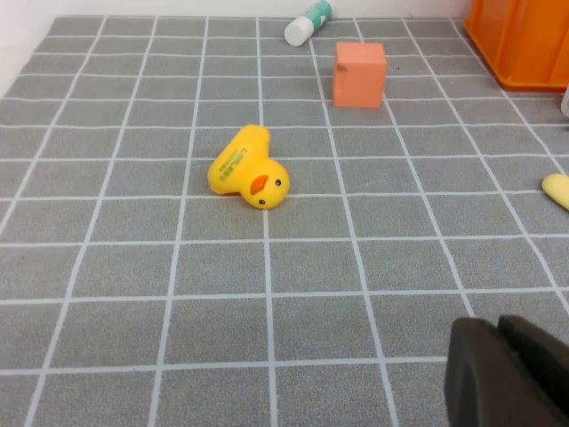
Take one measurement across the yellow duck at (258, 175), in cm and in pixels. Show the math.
Real span ~ 4.4 cm
Opposite edges: (225, 147), (284, 197)
Span in pixels = sqrt((284 - 225)**2 + (197 - 147)**2) = 77 px
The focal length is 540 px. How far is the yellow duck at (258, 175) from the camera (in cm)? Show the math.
Distance from the camera = focal length * real span / span in pixels = 540 * 4.4 / 77 = 30.9 cm
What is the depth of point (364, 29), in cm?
53.8
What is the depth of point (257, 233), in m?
0.304
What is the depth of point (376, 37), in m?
0.524
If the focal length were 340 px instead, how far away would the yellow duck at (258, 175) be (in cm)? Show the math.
Distance from the camera = focal length * real span / span in pixels = 340 * 4.4 / 77 = 19.4 cm
